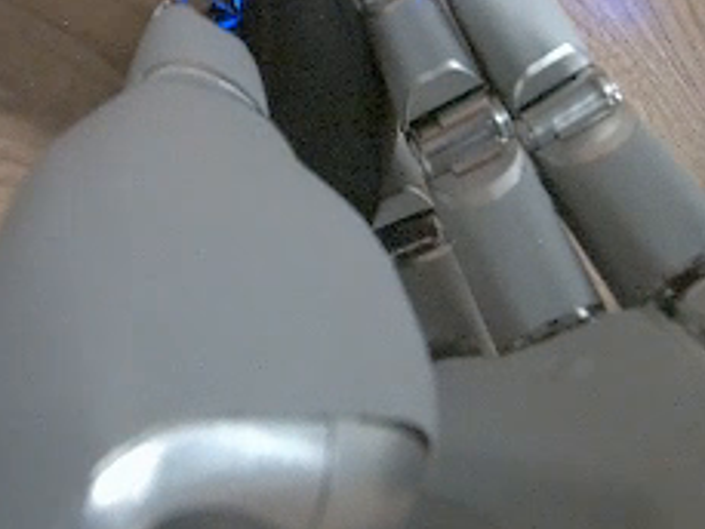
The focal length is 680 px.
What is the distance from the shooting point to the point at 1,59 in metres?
0.131

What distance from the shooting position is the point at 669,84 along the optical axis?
29.1 cm

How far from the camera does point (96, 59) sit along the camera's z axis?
143mm

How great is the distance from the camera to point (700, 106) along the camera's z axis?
31.7cm

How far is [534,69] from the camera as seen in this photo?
0.108 m

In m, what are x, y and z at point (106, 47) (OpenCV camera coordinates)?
(-0.055, -0.044, 0.143)

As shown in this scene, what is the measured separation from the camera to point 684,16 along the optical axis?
27.1cm

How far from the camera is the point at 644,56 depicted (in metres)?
0.270

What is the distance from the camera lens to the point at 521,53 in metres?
0.108
